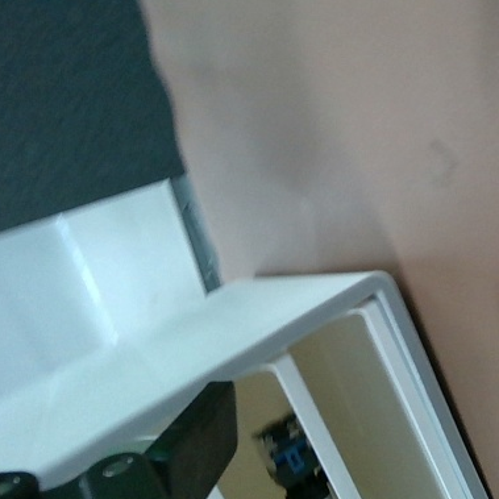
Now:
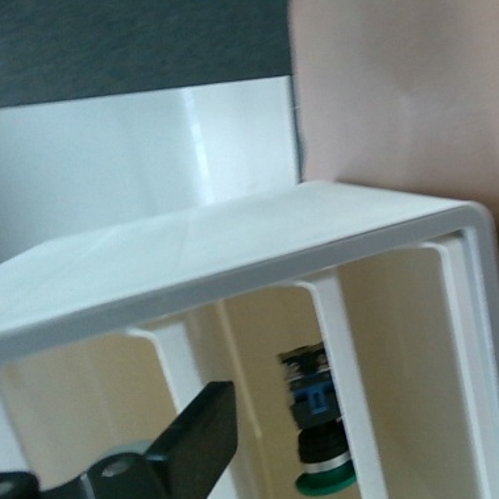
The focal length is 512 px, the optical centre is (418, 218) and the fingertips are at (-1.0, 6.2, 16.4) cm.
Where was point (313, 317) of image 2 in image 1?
[278, 393]
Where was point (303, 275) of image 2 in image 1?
[265, 359]
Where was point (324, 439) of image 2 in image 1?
[307, 490]
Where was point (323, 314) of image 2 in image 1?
[286, 386]
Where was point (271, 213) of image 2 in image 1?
[212, 318]
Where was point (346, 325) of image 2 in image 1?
[306, 390]
